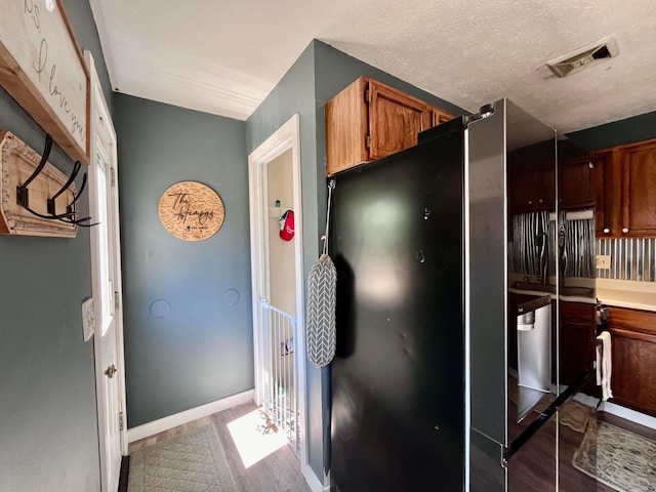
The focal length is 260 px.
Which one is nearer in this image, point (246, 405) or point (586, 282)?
point (586, 282)

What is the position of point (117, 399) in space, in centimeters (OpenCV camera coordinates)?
(-140, 102, 172)

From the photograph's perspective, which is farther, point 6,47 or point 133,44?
point 133,44

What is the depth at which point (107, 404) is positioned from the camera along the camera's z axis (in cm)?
134

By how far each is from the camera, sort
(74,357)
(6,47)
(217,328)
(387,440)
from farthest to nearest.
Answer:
(217,328) > (387,440) > (74,357) > (6,47)

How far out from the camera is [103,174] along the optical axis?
1.64 meters

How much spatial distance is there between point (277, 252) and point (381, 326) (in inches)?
68.5

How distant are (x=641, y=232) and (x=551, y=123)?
1.27m

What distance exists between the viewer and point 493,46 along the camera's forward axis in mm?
1519

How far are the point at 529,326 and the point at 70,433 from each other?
144 cm

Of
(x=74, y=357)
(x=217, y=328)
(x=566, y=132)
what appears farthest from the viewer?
(x=566, y=132)

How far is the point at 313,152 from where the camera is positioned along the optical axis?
1.50 m

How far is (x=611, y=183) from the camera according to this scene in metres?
2.42

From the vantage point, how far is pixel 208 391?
89.0 inches

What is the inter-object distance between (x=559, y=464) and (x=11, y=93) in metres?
1.91

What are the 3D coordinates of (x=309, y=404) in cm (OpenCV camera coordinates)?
(-12, 98, 160)

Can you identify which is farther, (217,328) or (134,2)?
(217,328)

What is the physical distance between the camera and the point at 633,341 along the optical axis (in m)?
2.13

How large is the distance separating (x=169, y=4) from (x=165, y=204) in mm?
1296

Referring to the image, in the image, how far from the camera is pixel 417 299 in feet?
3.25

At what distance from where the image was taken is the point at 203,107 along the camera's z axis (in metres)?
2.15

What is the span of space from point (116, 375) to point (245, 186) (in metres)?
1.70

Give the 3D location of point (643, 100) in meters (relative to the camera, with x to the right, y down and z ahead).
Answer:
(2.62, -1.21, 2.15)
